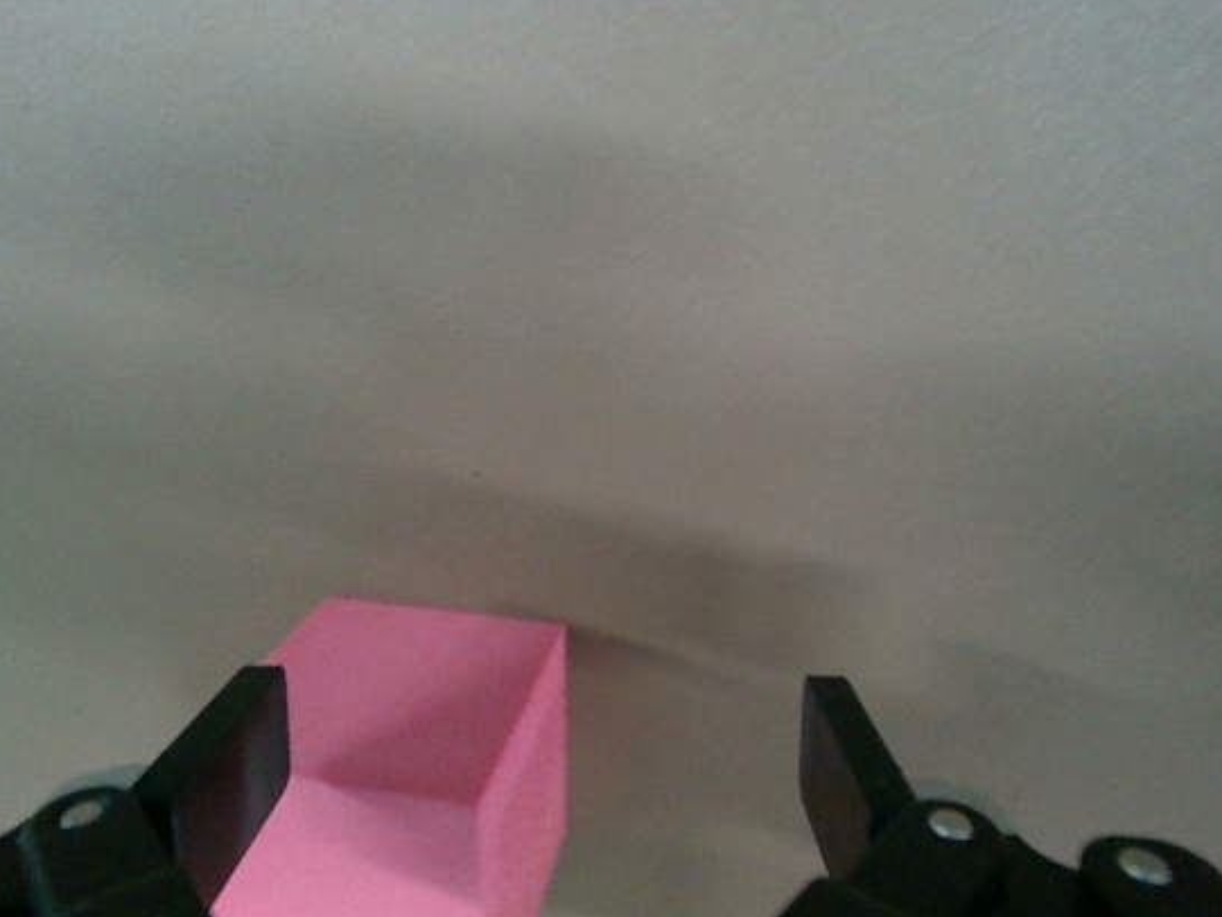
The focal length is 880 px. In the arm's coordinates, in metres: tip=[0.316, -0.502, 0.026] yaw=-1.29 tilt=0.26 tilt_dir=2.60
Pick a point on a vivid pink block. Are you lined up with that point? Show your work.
Vivid pink block: at (414, 737)
Where the gripper would land: (584, 624)
Error right in the image ≈ -0.024 m
Error up in the image ≈ -0.003 m
Image right, in the arm's axes = (cos(yaw), sin(yaw)) = (cos(-1.29), sin(-1.29)) = (0.277, -0.961)
Image up, in the arm's axes = (-sin(yaw), cos(yaw)) = (0.961, 0.277)
Move = error right * image right + error up * image up = -0.024 * (0.277, -0.961) + (-0.003) * (0.961, 0.277) = (-0.010, 0.022) m
New position = tip + move = (0.316, -0.502) + (-0.010, 0.022) = (0.306, -0.480) m
Distance to move = sqrt((-0.010)^2 + 0.022^2) = 0.024 m
Lined up (within 0.02 m)? 0.024 >= 0.02, so no
